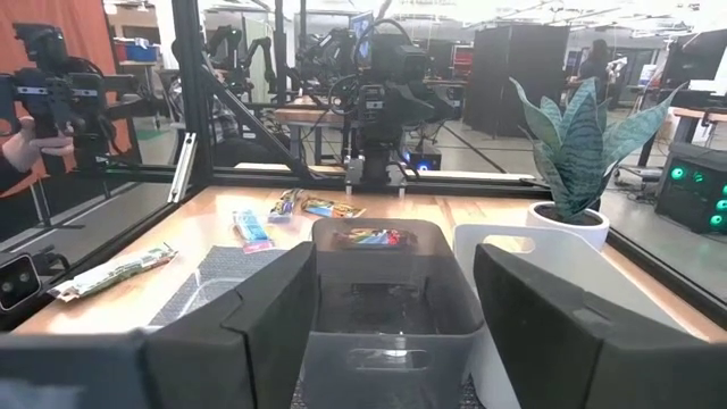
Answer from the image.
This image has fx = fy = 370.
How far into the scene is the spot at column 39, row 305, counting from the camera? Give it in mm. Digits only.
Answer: 367
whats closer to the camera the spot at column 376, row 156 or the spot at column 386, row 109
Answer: spot at column 386, row 109
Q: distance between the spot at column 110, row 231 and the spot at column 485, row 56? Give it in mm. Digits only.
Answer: 4290
